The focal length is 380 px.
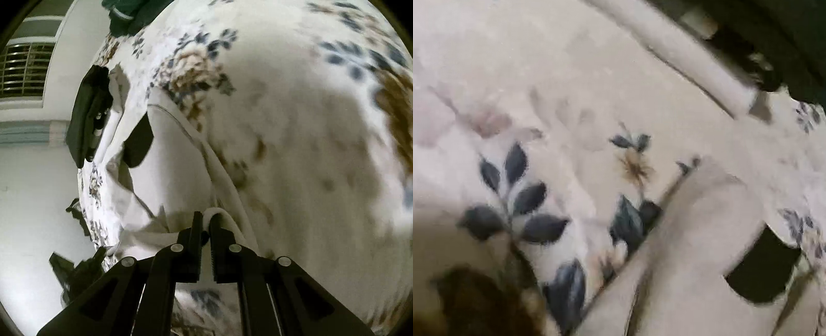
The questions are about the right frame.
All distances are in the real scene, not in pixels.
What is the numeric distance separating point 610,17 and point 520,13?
3.69 inches

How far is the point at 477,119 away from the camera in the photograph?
0.689ft

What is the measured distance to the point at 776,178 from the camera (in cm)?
40.5

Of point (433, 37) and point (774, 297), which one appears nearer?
point (433, 37)

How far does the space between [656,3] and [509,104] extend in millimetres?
188

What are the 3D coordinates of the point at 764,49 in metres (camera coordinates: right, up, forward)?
(0.134, 0.114, 0.324)

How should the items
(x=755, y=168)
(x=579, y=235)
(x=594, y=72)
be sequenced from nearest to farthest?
(x=579, y=235) → (x=594, y=72) → (x=755, y=168)

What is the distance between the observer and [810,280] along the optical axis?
0.380 metres

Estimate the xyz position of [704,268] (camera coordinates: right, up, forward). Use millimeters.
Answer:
(61, -68, 256)

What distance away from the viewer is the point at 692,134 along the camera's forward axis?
1.094 ft

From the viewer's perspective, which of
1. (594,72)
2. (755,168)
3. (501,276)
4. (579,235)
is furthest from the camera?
(755,168)

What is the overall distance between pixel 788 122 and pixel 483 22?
1.316ft

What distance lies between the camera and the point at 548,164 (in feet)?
0.752

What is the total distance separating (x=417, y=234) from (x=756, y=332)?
0.897 ft

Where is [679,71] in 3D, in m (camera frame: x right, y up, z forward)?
(0.060, 0.095, 0.363)

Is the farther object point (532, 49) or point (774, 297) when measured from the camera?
point (774, 297)

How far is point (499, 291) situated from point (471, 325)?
0.078 feet

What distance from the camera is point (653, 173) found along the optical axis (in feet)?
0.931

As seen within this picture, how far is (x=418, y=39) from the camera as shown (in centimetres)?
20.7

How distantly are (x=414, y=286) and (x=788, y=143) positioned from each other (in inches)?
17.61

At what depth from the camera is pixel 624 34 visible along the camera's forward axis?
333 mm

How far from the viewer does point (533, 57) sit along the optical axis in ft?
0.839

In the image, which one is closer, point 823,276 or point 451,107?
point 451,107
